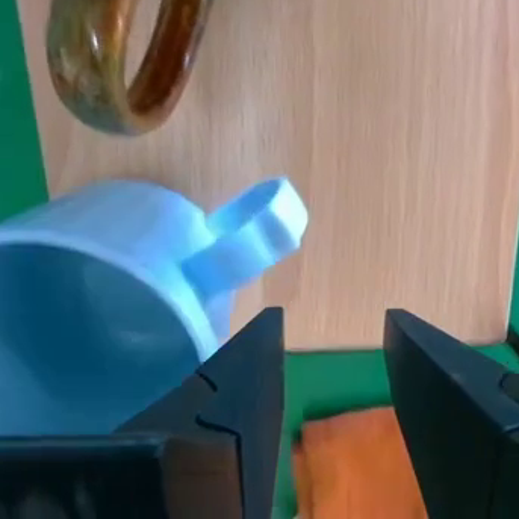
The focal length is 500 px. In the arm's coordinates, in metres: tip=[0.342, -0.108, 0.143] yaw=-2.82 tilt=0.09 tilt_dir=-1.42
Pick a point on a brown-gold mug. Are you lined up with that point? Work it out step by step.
Brown-gold mug: at (123, 108)
Spot straight below the gripper: (324, 226)
Offset right in the image ≈ -0.048 m
Offset up in the image ≈ 0.048 m
Image right, in the arm's axes = (cos(yaw), sin(yaw)) = (cos(-2.82), sin(-2.82)) = (-0.949, -0.316)
Image up, in the arm's axes = (-sin(yaw), cos(yaw)) = (0.316, -0.949)
Move = offset right * image right + offset up * image up = -0.048 * (-0.949, -0.316) + 0.048 * (0.316, -0.949) = (0.061, -0.030) m
Goal = tip + move = (0.342, -0.108) + (0.061, -0.030) = (0.403, -0.138) m
Distance to move = sqrt(0.061^2 + (-0.030)^2) = 0.068 m
Lined up (within 0.02 m)? 0.068 >= 0.02, so no
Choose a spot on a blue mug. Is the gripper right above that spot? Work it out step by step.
Blue mug: at (8, 321)
Spot straight below the gripper: (324, 226)
Offset right in the image ≈ -0.102 m
Offset up in the image ≈ -0.016 m
Image right, in the arm's axes = (cos(yaw), sin(yaw)) = (cos(-2.82), sin(-2.82)) = (-0.949, -0.316)
Image up, in the arm's axes = (-sin(yaw), cos(yaw)) = (0.316, -0.949)
Move = offset right * image right + offset up * image up = -0.102 * (-0.949, -0.316) + (-0.016) * (0.316, -0.949) = (0.092, 0.047) m
Goal = tip + move = (0.342, -0.108) + (0.092, 0.047) = (0.434, -0.061) m
Distance to move = sqrt(0.092^2 + 0.047^2) = 0.103 m
Lined up (within 0.02 m)? 0.103 >= 0.02, so no
